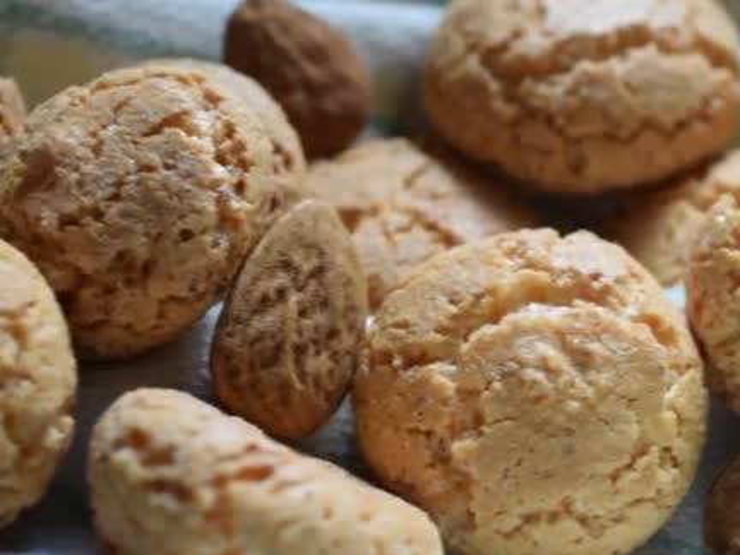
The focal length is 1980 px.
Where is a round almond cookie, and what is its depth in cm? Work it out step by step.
Location: (533, 401)
Opposite edges: (389, 298), (677, 501)
Apparent size = √((677 − 389)² + (501 − 298)²) = 352 px
Actual size ≈ 3.9 cm
Depth = focal length × actual size ÷ apparent size = 1980 × 3.9 ÷ 352 = 21.9 cm
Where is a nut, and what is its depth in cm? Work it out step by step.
Location: (292, 324)
Opposite edges: (268, 432), (321, 204)
Apparent size = √((321 − 268)² + (432 − 204)²) = 234 px
Actual size ≈ 2.6 cm
Depth = focal length × actual size ÷ apparent size = 1980 × 2.6 ÷ 234 = 22.0 cm
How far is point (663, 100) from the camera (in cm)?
27.7
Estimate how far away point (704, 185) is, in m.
0.289
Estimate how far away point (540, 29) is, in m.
0.280
